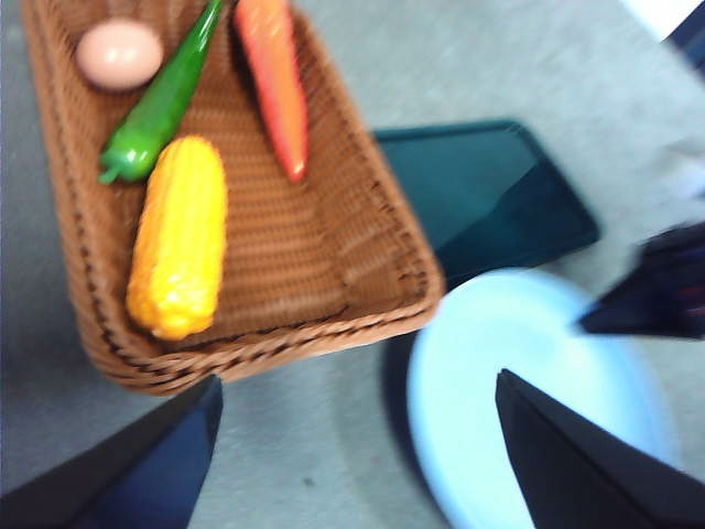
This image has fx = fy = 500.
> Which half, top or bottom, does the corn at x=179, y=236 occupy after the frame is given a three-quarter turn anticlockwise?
top
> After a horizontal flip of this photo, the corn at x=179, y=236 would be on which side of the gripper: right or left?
right
